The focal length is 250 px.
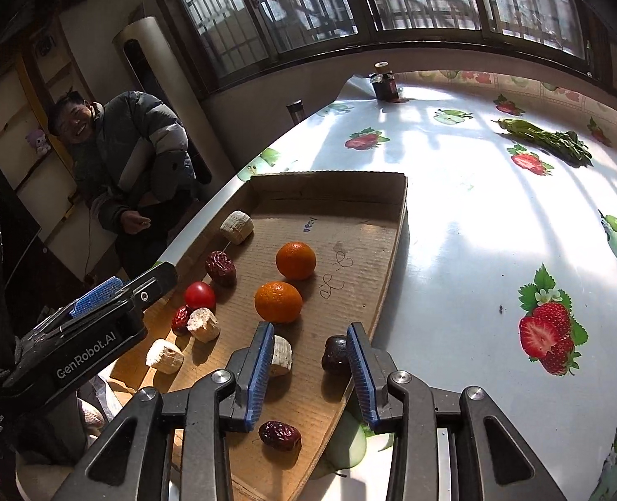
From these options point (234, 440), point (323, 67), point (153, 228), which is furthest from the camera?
point (323, 67)

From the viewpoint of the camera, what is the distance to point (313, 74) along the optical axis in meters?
1.159

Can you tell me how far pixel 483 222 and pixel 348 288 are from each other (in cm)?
15.0

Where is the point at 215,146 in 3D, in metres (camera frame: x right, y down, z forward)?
(-0.714, -0.814, 1.752)

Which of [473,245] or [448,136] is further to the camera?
[448,136]

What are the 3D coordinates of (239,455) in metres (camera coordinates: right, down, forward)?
(-0.049, 0.143, 0.130)

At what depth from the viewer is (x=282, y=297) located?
0.580ft

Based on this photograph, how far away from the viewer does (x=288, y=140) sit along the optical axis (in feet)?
1.385

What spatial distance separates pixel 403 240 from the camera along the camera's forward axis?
220 millimetres

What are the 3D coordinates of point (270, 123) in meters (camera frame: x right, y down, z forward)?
(-0.254, -0.871, 1.560)

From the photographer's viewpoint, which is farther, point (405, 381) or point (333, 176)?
point (333, 176)

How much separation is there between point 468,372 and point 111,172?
1105 mm

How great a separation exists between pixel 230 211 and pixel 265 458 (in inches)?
10.43

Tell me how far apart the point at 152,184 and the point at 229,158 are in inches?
52.95

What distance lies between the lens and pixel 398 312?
17.6 cm

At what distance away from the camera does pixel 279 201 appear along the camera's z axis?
315 millimetres

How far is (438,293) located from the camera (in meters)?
0.174

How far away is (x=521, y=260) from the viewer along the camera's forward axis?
0.528 ft

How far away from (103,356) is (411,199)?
0.927 ft

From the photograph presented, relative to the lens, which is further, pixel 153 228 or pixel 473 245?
pixel 153 228

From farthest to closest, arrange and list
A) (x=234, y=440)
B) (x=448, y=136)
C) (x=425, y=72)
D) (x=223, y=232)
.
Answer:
(x=425, y=72), (x=448, y=136), (x=223, y=232), (x=234, y=440)

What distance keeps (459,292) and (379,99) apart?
21.13 inches

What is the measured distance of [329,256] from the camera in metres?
0.229
